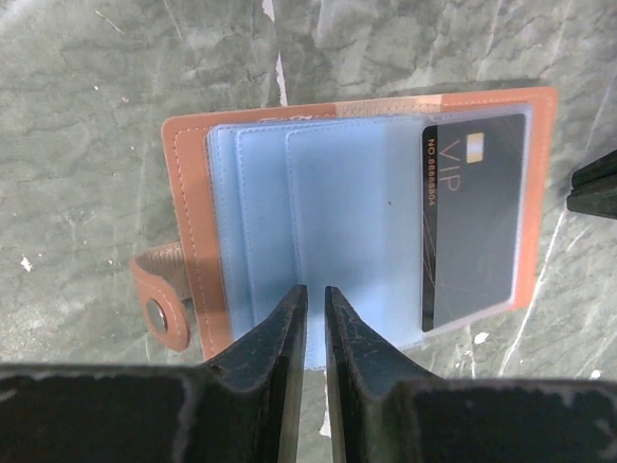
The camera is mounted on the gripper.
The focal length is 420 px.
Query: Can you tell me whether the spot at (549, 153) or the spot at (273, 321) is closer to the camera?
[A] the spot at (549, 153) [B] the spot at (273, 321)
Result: [B]
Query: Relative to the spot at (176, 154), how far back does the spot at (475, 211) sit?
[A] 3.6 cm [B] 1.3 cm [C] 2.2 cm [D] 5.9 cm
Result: [A]
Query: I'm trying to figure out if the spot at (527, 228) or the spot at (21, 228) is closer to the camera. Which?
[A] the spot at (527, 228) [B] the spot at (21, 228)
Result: [B]
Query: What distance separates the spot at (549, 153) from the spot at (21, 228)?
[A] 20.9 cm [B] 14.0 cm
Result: [A]
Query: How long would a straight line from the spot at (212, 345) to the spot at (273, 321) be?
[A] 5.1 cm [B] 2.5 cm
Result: [B]
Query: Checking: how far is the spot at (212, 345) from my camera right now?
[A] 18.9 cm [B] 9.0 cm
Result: [B]
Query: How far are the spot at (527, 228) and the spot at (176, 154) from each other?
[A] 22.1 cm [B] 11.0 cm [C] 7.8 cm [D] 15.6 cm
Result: [D]
